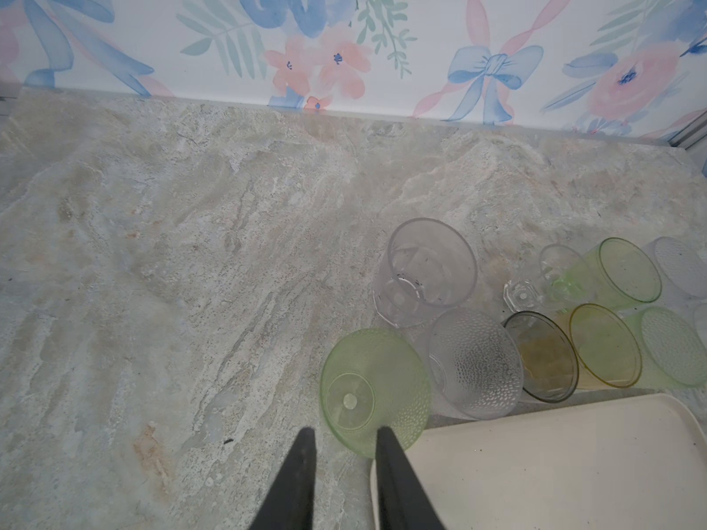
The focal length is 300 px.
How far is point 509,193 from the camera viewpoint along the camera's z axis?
459 millimetres

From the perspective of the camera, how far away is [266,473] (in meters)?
0.25

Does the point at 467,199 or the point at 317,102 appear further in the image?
the point at 317,102

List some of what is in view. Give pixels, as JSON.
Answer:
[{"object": "tiny clear glass", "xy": [524, 294]}]

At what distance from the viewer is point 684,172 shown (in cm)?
58.0

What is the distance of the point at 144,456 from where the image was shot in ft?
0.78

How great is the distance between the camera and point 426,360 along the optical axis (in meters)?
0.22

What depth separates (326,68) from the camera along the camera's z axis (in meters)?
0.43

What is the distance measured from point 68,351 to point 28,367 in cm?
2.9

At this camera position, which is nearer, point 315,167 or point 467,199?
point 315,167

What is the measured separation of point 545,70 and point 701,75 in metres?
0.31

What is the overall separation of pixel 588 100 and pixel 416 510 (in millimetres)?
710

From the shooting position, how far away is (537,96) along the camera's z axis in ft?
1.71

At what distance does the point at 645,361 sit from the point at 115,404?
0.48 meters

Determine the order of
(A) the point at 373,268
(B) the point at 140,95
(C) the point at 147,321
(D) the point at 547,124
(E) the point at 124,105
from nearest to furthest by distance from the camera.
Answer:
(C) the point at 147,321 < (A) the point at 373,268 < (E) the point at 124,105 < (B) the point at 140,95 < (D) the point at 547,124

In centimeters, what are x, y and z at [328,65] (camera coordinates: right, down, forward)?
(-3.5, -26.4, 42.7)

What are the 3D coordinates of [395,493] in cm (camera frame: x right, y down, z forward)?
(0.9, 4.7, 6.5)

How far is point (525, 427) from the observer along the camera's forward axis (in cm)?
30.7
